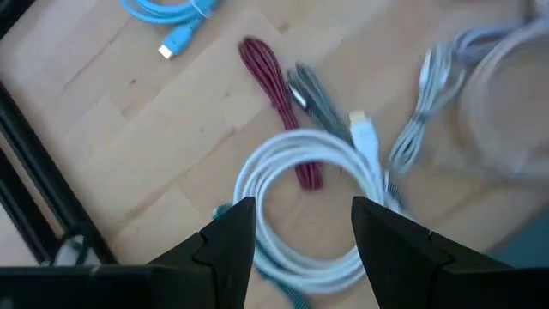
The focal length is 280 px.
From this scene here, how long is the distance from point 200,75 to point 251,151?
101mm

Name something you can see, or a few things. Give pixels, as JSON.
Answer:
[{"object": "white cable", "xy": [295, 175]}]

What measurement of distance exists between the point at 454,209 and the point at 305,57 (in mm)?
200

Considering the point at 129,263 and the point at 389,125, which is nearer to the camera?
the point at 389,125

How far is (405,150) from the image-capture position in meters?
0.250

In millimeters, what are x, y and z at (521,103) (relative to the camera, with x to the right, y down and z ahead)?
(211, -46, 237)

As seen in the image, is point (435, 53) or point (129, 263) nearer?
point (435, 53)

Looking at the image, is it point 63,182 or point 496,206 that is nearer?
point 496,206

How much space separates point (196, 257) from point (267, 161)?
197 millimetres

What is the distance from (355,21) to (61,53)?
0.354m

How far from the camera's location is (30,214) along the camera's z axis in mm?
335

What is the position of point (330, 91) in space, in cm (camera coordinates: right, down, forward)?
(5.3, -6.4, 27.2)

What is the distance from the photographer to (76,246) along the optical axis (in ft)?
1.012

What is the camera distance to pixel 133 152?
32.1cm

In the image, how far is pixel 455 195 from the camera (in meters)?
0.249

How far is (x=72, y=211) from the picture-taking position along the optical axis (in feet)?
1.049

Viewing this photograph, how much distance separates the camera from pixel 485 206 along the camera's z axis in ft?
0.799

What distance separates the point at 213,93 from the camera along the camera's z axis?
29.9 centimetres
